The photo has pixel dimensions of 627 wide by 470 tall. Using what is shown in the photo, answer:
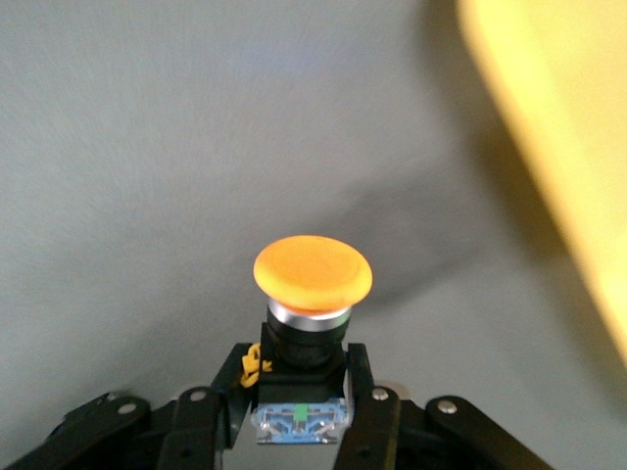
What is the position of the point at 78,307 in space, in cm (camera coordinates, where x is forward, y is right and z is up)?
(20.3, -12.8, -3.9)

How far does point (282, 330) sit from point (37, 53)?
15.4 cm

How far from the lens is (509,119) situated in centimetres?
18.3

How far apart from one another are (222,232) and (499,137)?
0.478 ft

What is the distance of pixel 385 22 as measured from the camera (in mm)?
162

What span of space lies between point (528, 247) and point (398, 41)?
0.431 feet

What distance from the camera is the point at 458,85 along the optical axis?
174 millimetres

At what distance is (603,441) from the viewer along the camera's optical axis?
0.923ft

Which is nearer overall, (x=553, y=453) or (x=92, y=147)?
(x=92, y=147)

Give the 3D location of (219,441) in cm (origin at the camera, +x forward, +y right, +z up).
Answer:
(10.4, -2.7, -5.6)

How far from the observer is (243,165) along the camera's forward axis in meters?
0.182

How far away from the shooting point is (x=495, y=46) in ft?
0.541

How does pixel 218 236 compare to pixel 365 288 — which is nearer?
pixel 365 288

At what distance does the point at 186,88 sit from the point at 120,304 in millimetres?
119

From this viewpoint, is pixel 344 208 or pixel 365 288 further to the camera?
pixel 344 208

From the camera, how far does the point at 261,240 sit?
0.197m

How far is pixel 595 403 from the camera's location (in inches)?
10.43

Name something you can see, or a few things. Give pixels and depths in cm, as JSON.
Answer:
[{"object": "yellow-capped button", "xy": [312, 279], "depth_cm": 11.6}]
